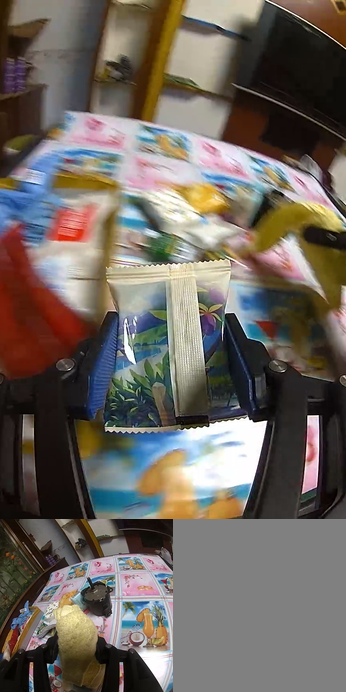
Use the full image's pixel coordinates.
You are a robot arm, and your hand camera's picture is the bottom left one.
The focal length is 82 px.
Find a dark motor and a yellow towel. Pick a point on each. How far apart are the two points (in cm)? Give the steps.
Dark motor: pixel (98, 601), depth ~ 16.1 cm
Yellow towel: pixel (75, 636), depth ~ 7.7 cm
Offset in the image plane ~ 6.2 cm
Depth offset = 16.1 - 7.7 = 8.4 cm
Distance = sqrt(offset in the image plane**2 + depth offset**2) = sqrt(6.2**2 + 8.4**2) = 10.4 cm
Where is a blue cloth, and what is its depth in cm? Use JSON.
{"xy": [24, 616], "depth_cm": 34.9}
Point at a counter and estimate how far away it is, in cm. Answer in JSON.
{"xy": [137, 599], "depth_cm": 17.2}
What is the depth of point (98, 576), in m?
0.32
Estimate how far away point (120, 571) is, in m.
0.28
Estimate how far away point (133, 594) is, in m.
0.19
